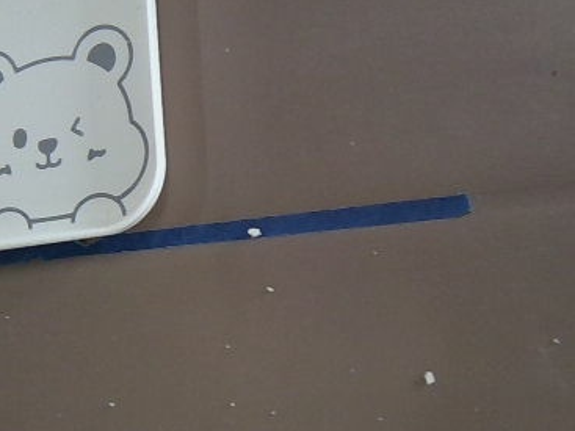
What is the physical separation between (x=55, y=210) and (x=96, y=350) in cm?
7.7

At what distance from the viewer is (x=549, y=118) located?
0.31m

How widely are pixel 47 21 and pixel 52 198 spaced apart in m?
0.10

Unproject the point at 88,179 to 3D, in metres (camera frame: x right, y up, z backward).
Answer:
(-0.103, 0.018, -0.379)

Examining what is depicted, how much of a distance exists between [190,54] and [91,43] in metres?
0.06

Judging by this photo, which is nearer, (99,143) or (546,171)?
(546,171)

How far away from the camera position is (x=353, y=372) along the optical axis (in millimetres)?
324

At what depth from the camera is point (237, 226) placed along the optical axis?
35.1 centimetres

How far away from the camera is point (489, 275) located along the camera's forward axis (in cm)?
30.9

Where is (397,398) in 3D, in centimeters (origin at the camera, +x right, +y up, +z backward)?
(4.9, -8.1, -31.5)

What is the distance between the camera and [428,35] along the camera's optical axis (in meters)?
0.33

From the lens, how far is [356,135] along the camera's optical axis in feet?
1.10

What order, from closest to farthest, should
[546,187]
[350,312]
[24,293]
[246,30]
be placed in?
[546,187] < [350,312] < [246,30] < [24,293]

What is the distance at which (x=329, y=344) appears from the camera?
12.95 inches

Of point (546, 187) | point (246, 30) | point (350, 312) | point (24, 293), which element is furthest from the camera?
point (24, 293)

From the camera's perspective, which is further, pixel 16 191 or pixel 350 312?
pixel 16 191

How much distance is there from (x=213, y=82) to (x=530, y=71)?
0.15m

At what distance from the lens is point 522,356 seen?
0.987ft

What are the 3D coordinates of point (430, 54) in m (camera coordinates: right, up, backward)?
(0.064, 0.072, -0.330)

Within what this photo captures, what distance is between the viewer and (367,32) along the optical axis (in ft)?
1.12

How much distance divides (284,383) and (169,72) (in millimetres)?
165

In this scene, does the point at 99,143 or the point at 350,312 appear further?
the point at 99,143

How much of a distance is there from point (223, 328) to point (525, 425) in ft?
0.47
